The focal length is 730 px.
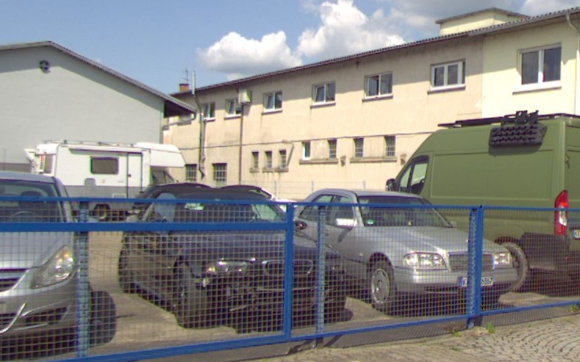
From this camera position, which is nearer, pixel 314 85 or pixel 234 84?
pixel 314 85

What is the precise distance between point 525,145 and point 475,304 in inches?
145

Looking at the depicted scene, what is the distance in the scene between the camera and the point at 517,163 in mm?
10403

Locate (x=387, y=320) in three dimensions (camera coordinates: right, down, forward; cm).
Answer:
(107, 146, 781)

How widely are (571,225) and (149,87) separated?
28316 millimetres

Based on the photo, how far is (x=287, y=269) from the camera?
280 inches

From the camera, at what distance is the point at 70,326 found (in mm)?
6350

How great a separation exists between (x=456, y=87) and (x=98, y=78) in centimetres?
1666

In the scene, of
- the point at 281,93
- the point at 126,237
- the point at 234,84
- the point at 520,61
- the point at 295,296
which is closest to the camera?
the point at 126,237

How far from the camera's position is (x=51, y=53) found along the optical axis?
1328 inches

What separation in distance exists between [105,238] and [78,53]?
30.2 meters

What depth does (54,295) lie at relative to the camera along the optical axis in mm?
6036

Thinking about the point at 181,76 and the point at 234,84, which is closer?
the point at 234,84

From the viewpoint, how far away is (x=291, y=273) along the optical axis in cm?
617

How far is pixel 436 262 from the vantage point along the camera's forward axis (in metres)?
8.17

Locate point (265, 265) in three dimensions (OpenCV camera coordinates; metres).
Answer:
(-0.21, 0.78, 7.08)

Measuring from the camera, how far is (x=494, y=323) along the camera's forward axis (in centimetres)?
767

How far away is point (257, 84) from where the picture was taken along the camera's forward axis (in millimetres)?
40078

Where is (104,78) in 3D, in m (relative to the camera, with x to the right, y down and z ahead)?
(-8.24, -4.45, 34.94)

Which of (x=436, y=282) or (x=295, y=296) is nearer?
(x=295, y=296)

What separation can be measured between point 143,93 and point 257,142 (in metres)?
6.73

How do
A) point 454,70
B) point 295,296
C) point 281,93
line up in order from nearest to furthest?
1. point 295,296
2. point 454,70
3. point 281,93

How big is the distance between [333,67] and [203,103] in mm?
13590
